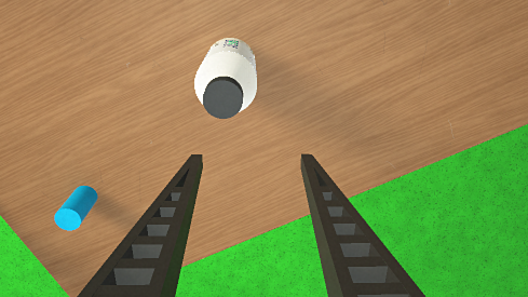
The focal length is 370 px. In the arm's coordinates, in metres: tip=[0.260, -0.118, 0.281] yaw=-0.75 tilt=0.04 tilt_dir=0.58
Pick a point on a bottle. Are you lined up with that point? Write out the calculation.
Bottle: pixel (227, 78)
Spot straight below the gripper: (249, 41)
Offset right in the picture ≈ -0.018 m
Offset up in the picture ≈ -0.007 m
Picture right, in the arm's axes = (cos(yaw), sin(yaw)) = (cos(-0.75), sin(-0.75)) = (0.732, -0.682)
Picture up, in the arm's axes = (-sin(yaw), cos(yaw)) = (0.682, 0.732)
Move = offset right × picture right + offset up × picture up = -0.018 × (0.732, -0.682) + (-0.007) × (0.682, 0.732) = (-0.018, 0.007) m
Goal = tip + move = (0.260, -0.118) + (-0.018, 0.007) = (0.242, -0.111) m
Length of the move = √((-0.018)² + 0.007²) = 0.019 m
Lined up (within 0.02 m)? 0.019 < 0.02, so yes
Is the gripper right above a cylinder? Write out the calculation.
Cylinder: pixel (76, 207)
Spot straight below the gripper: (249, 41)
Offset right in the picture ≈ -0.191 m
Offset up in the picture ≈ -0.174 m
Picture right, in the arm's axes = (cos(yaw), sin(yaw)) = (cos(-0.75), sin(-0.75)) = (0.732, -0.682)
Picture up, in the arm's axes = (-sin(yaw), cos(yaw)) = (0.682, 0.732)
Move = offset right × picture right + offset up × picture up = -0.191 × (0.732, -0.682) + (-0.174) × (0.682, 0.732) = (-0.258, 0.003) m
Goal = tip + move = (0.260, -0.118) + (-0.258, 0.003) = (0.002, -0.115) m
Length of the move = √((-0.258)² + 0.003²) = 0.258 m
Lined up (within 0.02 m)? 0.258 ≥ 0.02, so no
